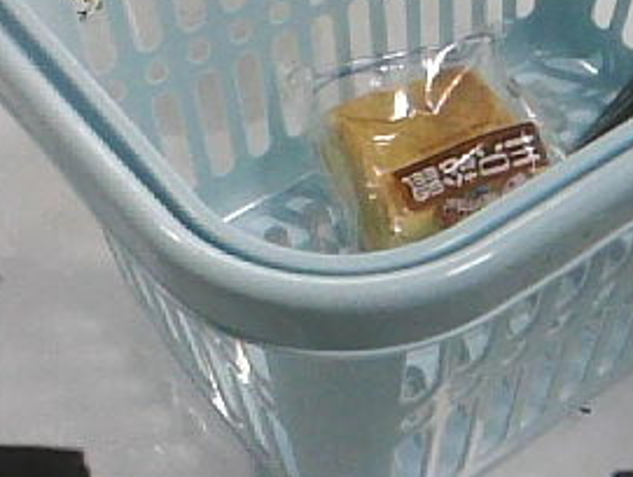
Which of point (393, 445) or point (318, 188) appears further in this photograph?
point (318, 188)

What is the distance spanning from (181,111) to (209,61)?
22 millimetres

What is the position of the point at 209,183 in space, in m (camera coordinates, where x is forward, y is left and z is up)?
(0.491, 0.046, 0.023)

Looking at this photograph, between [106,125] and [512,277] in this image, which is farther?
[106,125]

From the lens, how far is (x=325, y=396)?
310mm

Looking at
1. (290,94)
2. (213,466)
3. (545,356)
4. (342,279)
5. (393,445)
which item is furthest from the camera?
(290,94)

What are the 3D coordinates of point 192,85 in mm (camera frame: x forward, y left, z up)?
(455, 49, 60)

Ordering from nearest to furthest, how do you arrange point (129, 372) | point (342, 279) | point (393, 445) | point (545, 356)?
point (342, 279)
point (393, 445)
point (545, 356)
point (129, 372)

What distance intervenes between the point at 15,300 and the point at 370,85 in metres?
0.18

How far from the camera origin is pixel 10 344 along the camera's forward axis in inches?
18.69

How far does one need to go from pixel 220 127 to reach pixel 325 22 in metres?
0.06

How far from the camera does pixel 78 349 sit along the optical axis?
470 millimetres

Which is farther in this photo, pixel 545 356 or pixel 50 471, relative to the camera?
pixel 545 356

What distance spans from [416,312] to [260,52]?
24.1cm

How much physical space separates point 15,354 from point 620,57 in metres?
0.31

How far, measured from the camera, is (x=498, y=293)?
25.6 cm

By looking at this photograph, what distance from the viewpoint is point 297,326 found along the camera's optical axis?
24.9 centimetres

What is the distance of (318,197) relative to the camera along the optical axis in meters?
0.51

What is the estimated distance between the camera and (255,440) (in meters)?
0.41

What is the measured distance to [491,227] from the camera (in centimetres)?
25.9

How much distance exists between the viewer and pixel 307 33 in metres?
0.48

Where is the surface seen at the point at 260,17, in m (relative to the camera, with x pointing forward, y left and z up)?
(0.456, 0.022, 0.087)

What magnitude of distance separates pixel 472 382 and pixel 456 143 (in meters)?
0.13
